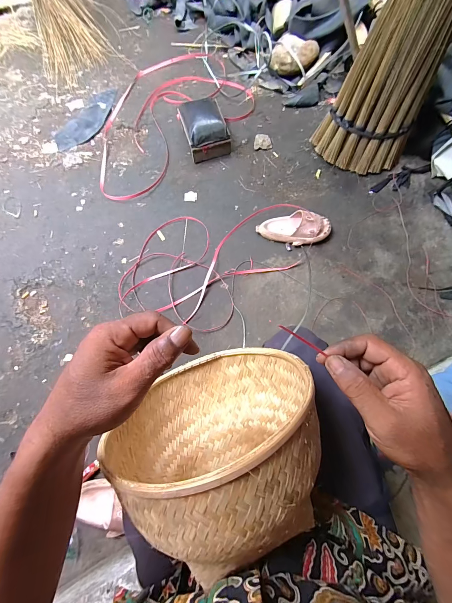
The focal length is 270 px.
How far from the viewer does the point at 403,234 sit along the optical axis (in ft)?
3.34

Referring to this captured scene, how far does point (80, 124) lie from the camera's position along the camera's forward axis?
1.33 metres

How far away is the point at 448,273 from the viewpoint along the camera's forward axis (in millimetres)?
972

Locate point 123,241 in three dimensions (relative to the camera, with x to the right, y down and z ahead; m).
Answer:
(-0.406, -0.239, 1.087)

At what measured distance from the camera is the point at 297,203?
3.701 ft

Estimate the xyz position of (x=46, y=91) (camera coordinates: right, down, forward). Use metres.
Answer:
(-0.915, -1.069, 1.395)

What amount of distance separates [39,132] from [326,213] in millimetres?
1391

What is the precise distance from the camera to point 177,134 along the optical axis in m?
1.24

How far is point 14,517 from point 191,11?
2.12 meters

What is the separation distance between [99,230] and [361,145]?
106.1 centimetres

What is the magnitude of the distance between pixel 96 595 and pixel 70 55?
2.13 metres

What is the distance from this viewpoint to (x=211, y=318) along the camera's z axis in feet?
3.18

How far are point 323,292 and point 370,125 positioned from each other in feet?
1.96

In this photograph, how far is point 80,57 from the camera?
1438 millimetres

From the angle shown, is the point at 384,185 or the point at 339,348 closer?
the point at 339,348

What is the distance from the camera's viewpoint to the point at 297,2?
119.4cm

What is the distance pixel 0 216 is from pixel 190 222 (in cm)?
80.7

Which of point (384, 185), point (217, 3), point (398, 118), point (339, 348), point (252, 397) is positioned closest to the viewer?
point (339, 348)

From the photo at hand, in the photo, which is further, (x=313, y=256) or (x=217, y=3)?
(x=217, y=3)

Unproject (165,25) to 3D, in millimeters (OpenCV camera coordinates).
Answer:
(-325, -1487, 1476)

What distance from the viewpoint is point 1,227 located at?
1132 mm

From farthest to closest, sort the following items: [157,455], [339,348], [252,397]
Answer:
[252,397] > [157,455] > [339,348]

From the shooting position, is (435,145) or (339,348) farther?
(435,145)
